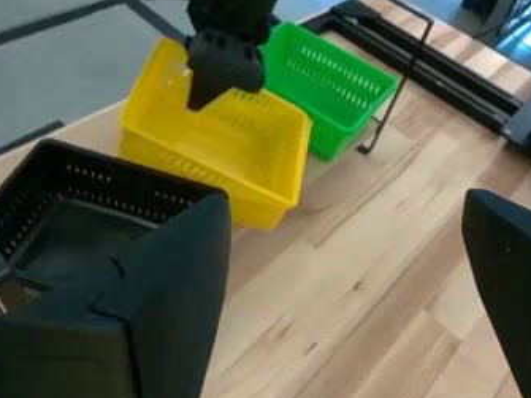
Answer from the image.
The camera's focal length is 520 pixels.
Which direction, left or right, aligns the end effector with the black basket at pixel (x=78, y=202)? -> Left
Euclidean distance, fingertips → the yellow basket at pixel (x=233, y=146)? -> About 41.2 centimetres
fingertips to the black basket at pixel (x=78, y=202), forward component along the gripper's axis only? -> About 28.9 centimetres
